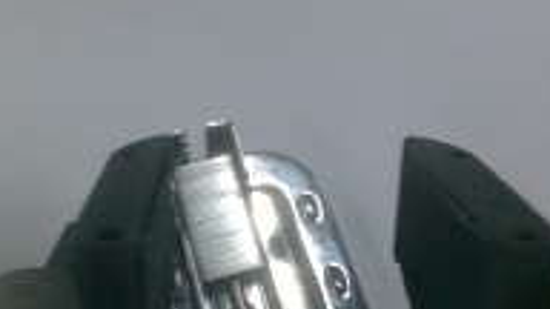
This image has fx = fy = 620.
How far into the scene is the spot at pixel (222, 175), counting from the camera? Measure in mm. About 116 mm.
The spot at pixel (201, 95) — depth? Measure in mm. Somewhere near 168 mm.
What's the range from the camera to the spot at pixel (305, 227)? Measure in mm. The spot at pixel (305, 227) sits about 133 mm away.
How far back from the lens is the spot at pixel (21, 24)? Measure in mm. Close to 176 mm.
